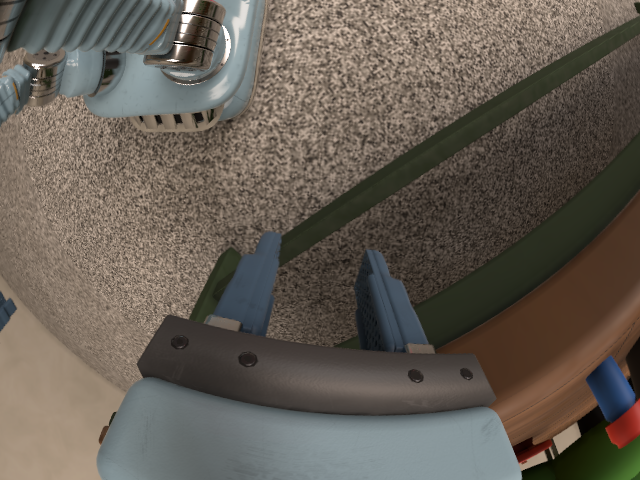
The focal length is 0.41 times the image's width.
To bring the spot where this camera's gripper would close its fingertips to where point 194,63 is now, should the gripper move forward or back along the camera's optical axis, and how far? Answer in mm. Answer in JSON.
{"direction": "forward", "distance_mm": 125}

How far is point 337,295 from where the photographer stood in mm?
1187

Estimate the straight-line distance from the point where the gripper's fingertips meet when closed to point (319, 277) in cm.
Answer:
99.0

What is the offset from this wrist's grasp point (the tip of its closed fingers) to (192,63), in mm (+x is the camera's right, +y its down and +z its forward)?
(-179, -261, 123)

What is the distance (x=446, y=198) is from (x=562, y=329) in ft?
3.135

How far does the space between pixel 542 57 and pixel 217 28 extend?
3.940 ft

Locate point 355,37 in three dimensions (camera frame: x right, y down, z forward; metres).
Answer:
(0.113, -0.647, 0.651)

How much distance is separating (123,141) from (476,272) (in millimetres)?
1179

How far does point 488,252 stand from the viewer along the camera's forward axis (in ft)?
3.538

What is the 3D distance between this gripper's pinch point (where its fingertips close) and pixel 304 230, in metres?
0.530

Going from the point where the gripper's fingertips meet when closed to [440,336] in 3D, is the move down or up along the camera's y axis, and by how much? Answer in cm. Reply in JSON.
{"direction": "down", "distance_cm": 5.1}

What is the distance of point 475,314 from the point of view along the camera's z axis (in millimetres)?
145

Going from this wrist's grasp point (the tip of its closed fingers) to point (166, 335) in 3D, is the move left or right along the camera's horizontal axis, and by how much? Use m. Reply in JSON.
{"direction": "left", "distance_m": 0.039}

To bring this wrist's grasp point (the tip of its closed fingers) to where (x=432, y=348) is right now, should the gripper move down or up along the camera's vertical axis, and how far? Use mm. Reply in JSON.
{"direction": "down", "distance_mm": 25}

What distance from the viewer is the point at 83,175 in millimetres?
841

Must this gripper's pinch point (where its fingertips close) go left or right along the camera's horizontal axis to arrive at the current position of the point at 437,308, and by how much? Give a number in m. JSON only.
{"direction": "right", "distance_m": 0.085}

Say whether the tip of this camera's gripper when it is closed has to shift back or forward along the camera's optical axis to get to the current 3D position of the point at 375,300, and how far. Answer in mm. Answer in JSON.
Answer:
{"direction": "back", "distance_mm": 46}

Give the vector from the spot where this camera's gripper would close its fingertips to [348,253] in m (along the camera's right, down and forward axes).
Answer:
(0.118, 0.043, 0.915)

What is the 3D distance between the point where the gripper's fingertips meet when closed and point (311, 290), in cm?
104.0

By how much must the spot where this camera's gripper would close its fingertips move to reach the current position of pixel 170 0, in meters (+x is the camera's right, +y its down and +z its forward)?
(-0.170, -0.285, 0.017)
